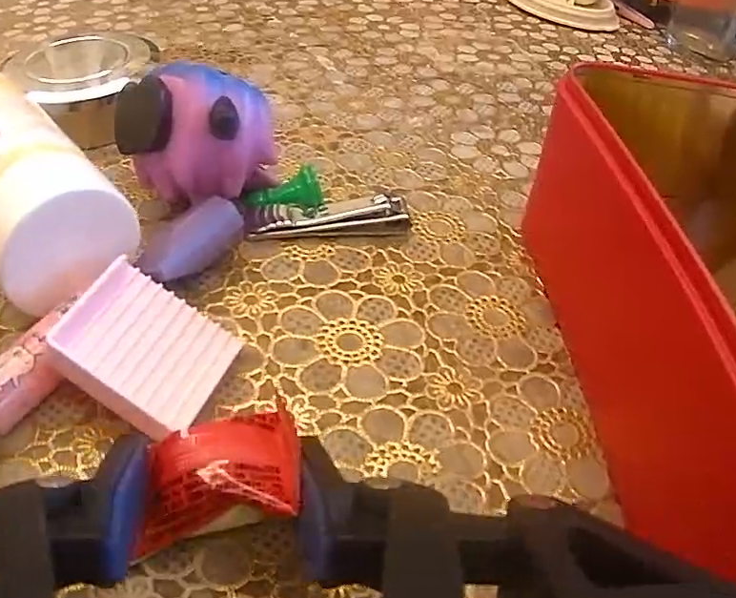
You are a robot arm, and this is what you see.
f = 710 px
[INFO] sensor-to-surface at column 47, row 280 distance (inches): 7.0
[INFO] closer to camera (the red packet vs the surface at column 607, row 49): red packet
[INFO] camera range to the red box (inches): 6.0
